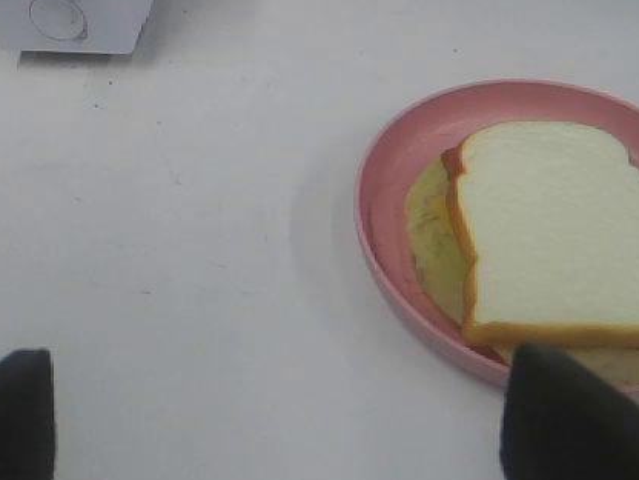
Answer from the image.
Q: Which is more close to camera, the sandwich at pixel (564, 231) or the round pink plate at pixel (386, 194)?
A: the sandwich
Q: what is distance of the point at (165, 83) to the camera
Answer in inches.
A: 20.3 inches
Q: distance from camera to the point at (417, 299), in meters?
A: 0.405 meters
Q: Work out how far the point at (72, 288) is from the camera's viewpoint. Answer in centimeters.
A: 41.0 centimeters
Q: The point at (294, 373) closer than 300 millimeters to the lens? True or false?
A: false
